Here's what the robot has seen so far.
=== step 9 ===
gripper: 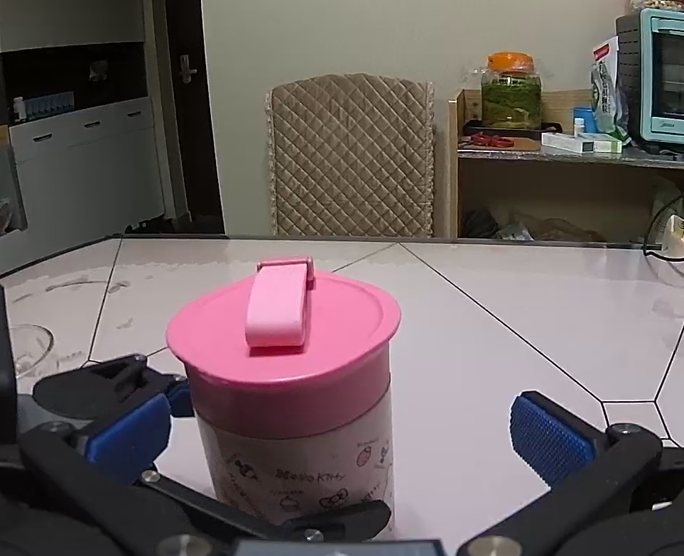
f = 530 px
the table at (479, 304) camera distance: 51 centimeters
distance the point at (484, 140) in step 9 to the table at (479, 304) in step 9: 61 centimeters
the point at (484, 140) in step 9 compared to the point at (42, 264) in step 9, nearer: the point at (42, 264) in step 9
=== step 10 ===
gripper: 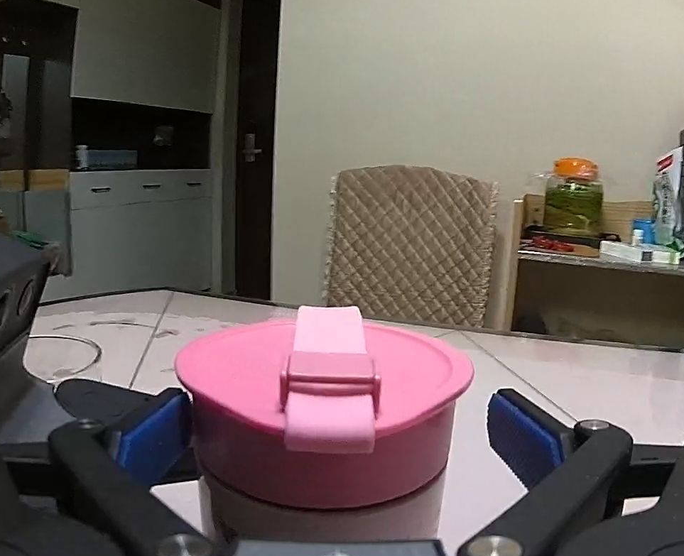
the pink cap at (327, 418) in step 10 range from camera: 11 centimeters
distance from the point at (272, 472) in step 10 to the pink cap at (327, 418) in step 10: 2 centimeters
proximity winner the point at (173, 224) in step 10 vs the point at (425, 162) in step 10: the point at (425, 162) in step 10
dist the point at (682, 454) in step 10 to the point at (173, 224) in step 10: 305 centimeters
